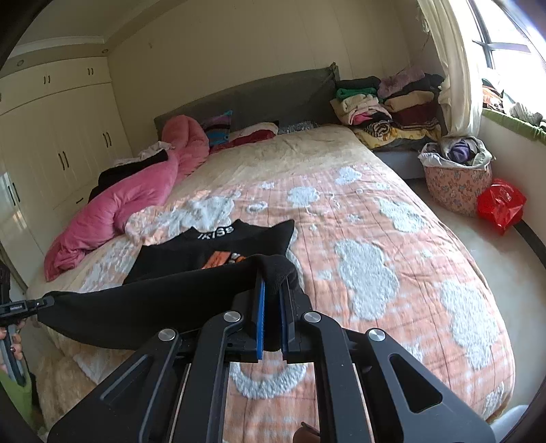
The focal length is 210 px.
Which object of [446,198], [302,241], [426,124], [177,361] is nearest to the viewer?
[177,361]

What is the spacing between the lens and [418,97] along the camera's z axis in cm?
113.7

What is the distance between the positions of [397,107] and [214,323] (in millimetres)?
1763

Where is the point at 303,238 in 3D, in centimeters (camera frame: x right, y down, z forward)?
(6.6, 2.9, 42.3)

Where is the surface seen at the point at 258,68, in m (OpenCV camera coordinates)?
(-0.142, -1.681, 1.814)

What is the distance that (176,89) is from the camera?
1.982 metres

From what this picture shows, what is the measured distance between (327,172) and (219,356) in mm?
737

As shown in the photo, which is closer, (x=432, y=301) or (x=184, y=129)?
(x=432, y=301)

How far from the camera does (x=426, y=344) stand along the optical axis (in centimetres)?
17.2

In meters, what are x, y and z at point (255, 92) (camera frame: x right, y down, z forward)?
(-0.163, -1.323, 1.811)

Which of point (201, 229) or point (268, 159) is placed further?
point (268, 159)

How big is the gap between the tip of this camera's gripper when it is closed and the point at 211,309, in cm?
5.2

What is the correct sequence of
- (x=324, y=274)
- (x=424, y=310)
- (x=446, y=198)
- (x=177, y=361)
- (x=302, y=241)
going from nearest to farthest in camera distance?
(x=177, y=361) → (x=424, y=310) → (x=324, y=274) → (x=302, y=241) → (x=446, y=198)

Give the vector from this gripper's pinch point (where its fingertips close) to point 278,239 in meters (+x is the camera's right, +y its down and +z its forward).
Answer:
(0.013, -0.007, 0.267)

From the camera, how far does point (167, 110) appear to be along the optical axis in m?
2.118

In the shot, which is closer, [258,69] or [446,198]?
[446,198]

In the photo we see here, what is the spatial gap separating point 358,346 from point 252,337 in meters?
0.042

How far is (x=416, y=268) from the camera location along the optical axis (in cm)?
27.2

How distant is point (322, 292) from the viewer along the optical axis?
28.8cm

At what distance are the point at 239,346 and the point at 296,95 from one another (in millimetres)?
2151

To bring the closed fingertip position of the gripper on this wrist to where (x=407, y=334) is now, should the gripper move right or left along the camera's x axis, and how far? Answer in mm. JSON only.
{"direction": "right", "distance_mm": 170}

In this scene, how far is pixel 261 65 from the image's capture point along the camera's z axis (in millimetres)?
1793

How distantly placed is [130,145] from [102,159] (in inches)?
21.93

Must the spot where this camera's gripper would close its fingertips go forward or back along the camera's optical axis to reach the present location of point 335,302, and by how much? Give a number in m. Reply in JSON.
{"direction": "forward", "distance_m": 0.140}

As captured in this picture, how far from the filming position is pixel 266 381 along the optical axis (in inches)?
7.70

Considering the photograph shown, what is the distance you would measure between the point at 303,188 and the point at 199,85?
220.7cm

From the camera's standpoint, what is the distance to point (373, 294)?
26.3 cm
